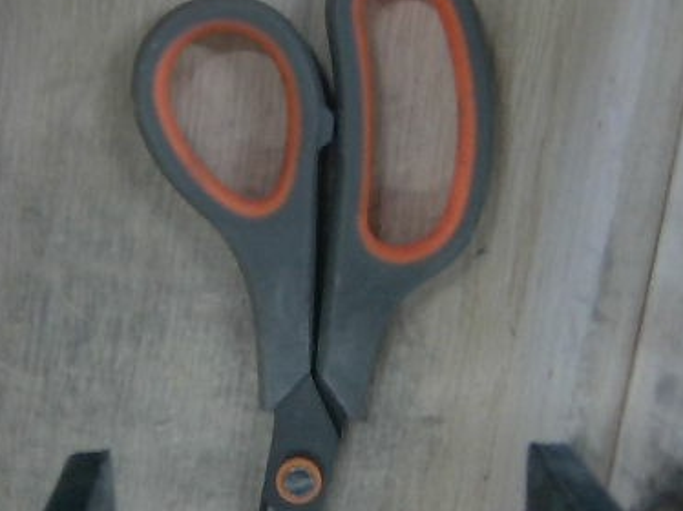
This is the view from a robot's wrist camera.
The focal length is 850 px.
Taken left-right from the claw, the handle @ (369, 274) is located 13 mm to the right.
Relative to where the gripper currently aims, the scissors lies 4 mm to the right and 33 mm up.
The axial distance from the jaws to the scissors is 31 mm.
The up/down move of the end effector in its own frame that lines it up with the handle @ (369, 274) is 34 mm up.
